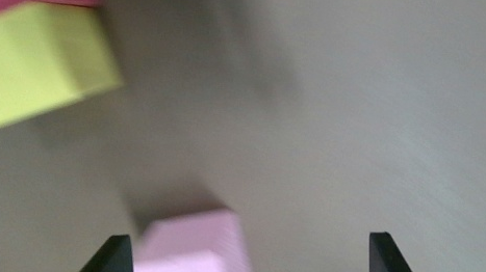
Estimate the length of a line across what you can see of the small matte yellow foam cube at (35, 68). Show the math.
Actual size ≈ 6.3 cm
Opposite edges: (12, 7), (51, 109)
Apparent size = √((51 - 12)² + (109 - 7)²) = 109 px
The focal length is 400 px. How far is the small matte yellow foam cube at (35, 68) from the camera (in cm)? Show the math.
Depth = focal length · actual size / apparent size = 400 · 6.3 / 109 = 23.1 cm
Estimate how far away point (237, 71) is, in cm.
29.2
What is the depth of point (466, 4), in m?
0.278
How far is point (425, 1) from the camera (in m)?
0.278
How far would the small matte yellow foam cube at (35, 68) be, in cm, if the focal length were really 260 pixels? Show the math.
Depth = focal length · actual size / apparent size = 260 · 6.3 / 109 = 15.0 cm
